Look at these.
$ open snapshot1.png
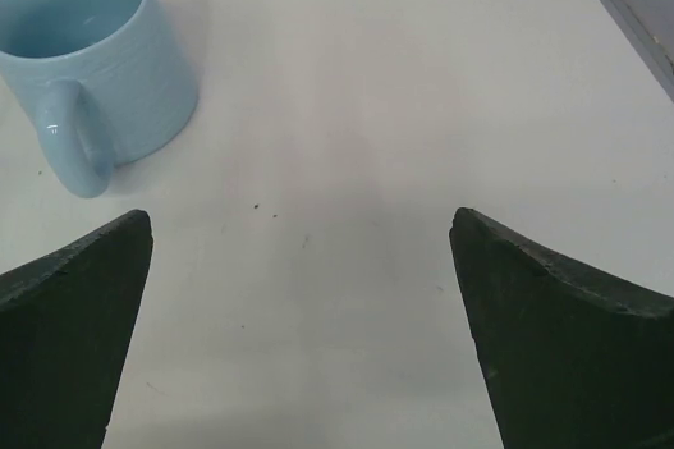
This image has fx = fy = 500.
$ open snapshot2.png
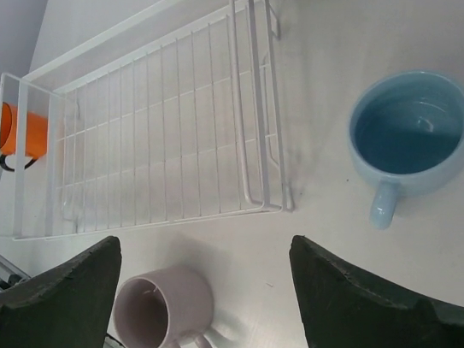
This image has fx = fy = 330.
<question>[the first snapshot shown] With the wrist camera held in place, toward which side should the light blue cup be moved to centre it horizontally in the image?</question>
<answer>right</answer>
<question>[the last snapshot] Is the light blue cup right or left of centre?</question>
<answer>right</answer>
